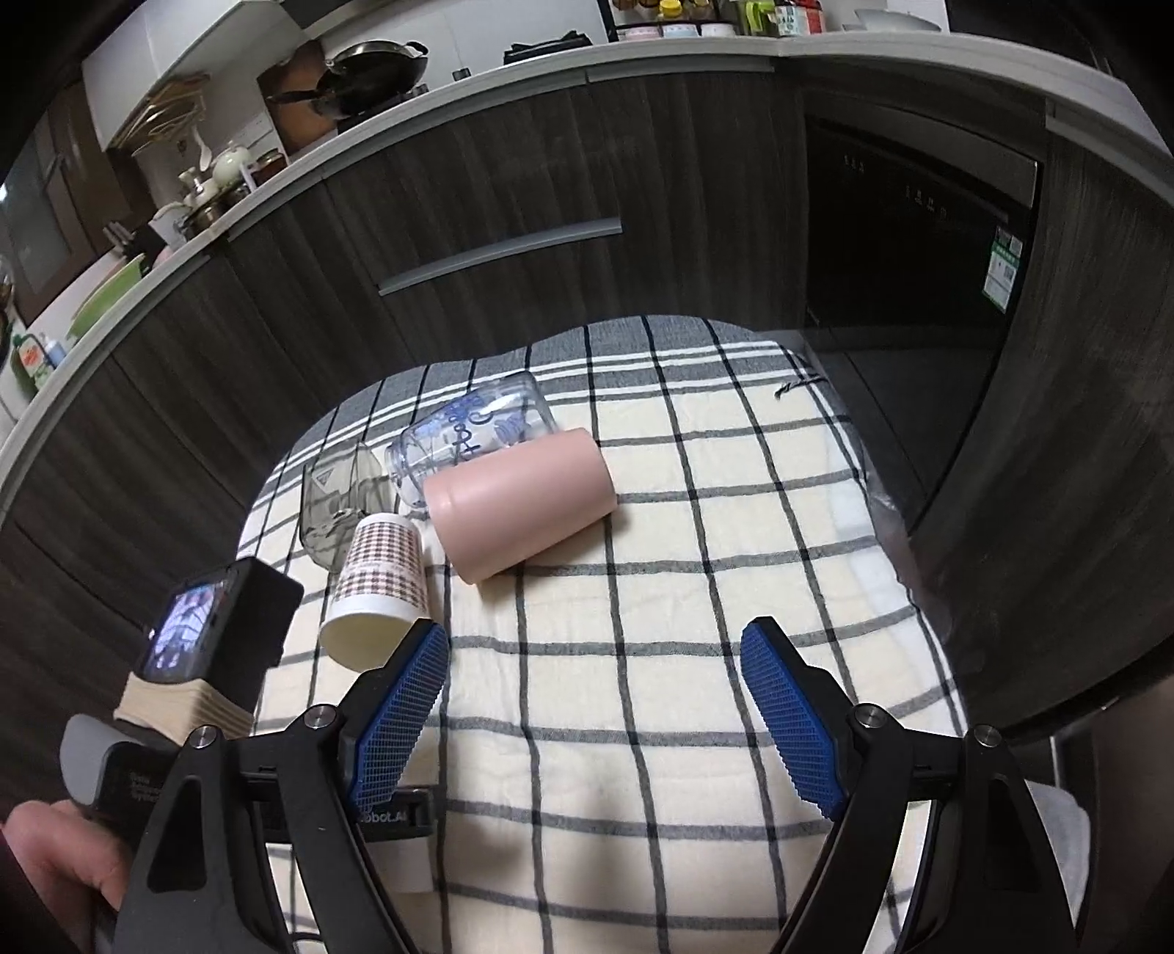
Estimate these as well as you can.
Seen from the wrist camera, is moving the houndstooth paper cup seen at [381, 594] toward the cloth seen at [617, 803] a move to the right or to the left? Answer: right
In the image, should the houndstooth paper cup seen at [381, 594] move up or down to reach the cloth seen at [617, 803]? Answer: down
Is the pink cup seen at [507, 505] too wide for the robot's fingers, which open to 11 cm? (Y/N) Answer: N
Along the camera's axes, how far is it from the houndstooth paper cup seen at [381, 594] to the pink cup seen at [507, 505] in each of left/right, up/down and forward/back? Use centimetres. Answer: 7.0 cm right; 5.0 cm up; 2.3 cm forward
